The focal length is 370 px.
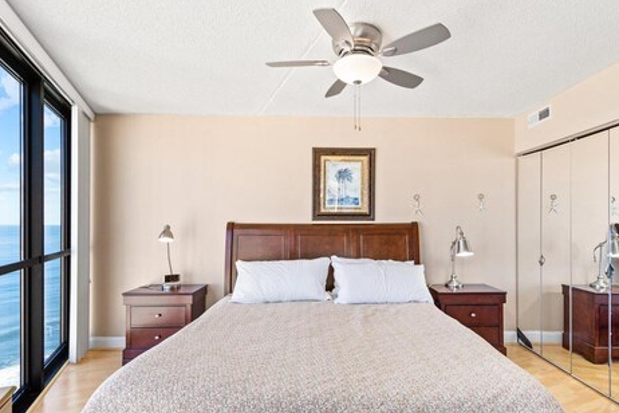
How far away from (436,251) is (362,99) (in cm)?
177

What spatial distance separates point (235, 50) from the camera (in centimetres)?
261

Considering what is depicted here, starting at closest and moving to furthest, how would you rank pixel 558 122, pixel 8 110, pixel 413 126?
pixel 8 110, pixel 558 122, pixel 413 126

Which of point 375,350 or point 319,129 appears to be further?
point 319,129

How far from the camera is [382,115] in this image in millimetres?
3987

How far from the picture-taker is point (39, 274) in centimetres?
300

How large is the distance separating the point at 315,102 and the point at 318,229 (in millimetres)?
1257

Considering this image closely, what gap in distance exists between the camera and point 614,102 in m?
2.71

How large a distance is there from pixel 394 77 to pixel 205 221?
2.49 meters

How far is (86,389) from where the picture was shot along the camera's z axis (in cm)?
301

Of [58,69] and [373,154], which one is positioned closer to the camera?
[58,69]

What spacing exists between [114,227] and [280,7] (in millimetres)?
2968

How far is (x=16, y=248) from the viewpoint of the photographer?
9.28 feet

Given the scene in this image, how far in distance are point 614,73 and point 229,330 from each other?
131 inches

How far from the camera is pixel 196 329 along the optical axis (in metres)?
2.36

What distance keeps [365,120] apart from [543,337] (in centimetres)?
289

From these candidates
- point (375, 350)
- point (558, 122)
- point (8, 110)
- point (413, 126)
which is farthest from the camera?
point (413, 126)

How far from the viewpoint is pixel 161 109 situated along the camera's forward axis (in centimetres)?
390

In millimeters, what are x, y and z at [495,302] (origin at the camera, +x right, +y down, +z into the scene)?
(1777, 915, 3411)

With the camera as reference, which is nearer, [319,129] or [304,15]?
[304,15]

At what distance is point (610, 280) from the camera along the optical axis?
275 cm

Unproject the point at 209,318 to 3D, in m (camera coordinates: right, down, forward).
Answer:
(-0.70, 0.80, 2.64)

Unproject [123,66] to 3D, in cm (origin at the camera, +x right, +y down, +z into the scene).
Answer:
(-137, -103, 291)
